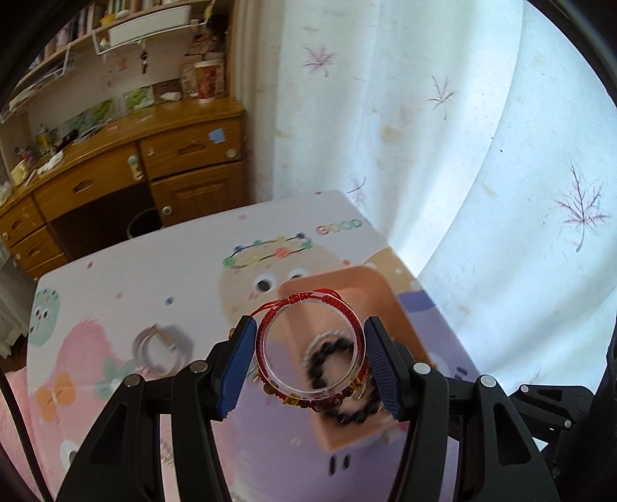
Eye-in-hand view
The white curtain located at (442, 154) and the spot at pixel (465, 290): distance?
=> 18.7 cm.
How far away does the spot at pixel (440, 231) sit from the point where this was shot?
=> 30.4 cm.
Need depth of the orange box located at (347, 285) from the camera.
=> 30.2 cm.
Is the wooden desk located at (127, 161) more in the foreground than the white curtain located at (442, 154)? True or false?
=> False.
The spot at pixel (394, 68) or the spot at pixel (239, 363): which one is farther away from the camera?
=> The spot at pixel (394, 68).
